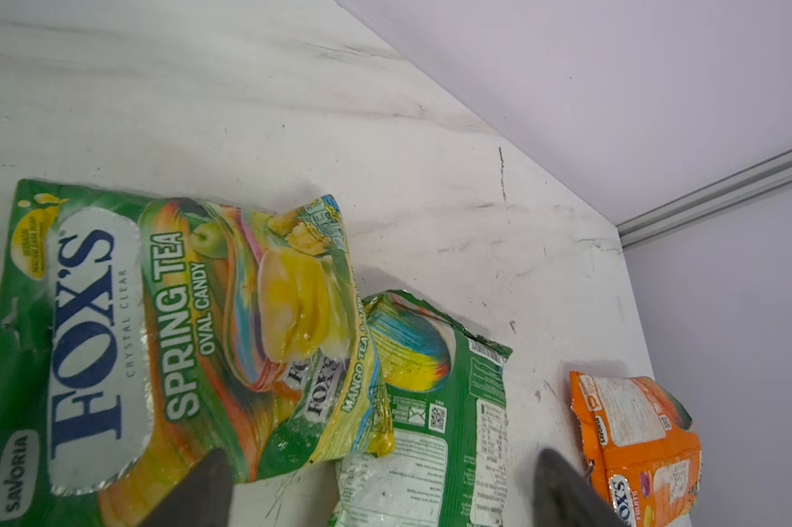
If the face-up green pkt @ (x=123, y=365) were pushed directly away from the face-down green pkt @ (x=420, y=481), would it move to the right or left in the image?
=> left
Within the frame, could more equal-width items be lined up side by side to the left of the face-up green pkt @ (x=123, y=365) than to its right?
=> no
If the photo is cropped starting at the upper edge, would the face-down green pkt @ (x=420, y=481) be removed before the face-up green pkt @ (x=123, y=365)?
=> no
